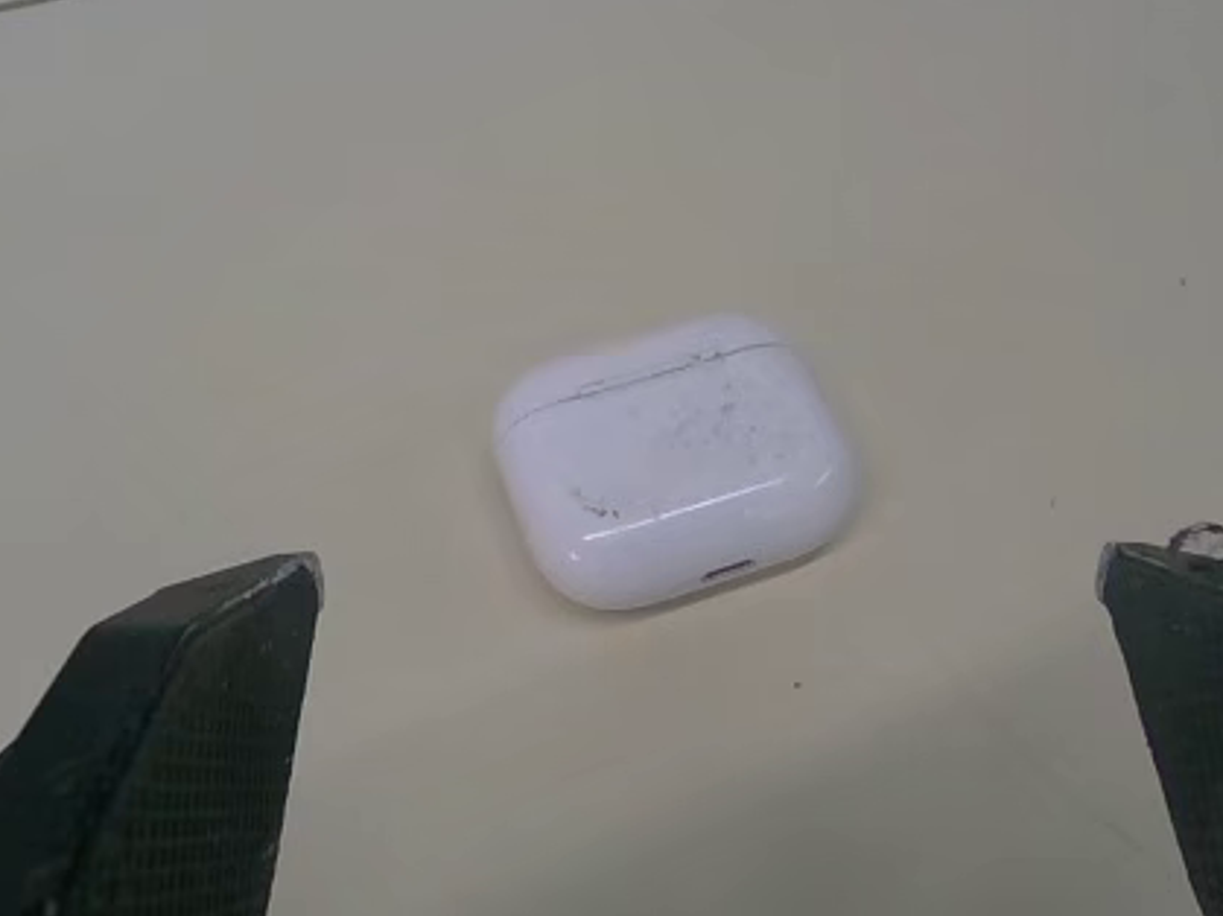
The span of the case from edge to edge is 5.2 cm.
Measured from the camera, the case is 17.7 cm away.
